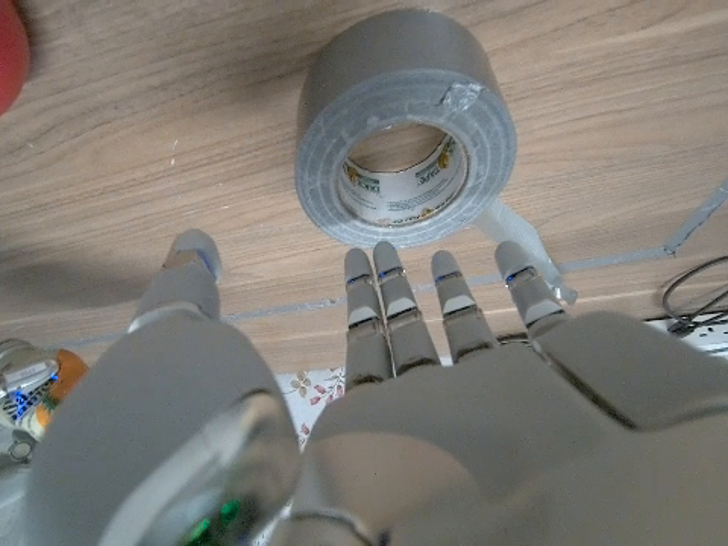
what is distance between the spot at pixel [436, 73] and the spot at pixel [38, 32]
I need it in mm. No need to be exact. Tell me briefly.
Looks like 214 millimetres.

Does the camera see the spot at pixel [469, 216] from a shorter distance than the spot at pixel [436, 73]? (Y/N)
N

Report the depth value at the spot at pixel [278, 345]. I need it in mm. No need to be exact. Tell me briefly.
Estimated at 563 millimetres.

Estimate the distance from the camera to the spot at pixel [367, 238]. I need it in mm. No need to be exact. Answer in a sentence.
It's 255 millimetres away.

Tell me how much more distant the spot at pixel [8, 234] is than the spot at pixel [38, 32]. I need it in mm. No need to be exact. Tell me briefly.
Roughly 123 millimetres.

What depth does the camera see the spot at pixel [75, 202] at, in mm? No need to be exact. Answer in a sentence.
The camera is 279 millimetres from the spot at pixel [75, 202].

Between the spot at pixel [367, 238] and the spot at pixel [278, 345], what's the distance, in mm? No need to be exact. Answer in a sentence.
My estimate is 369 millimetres.

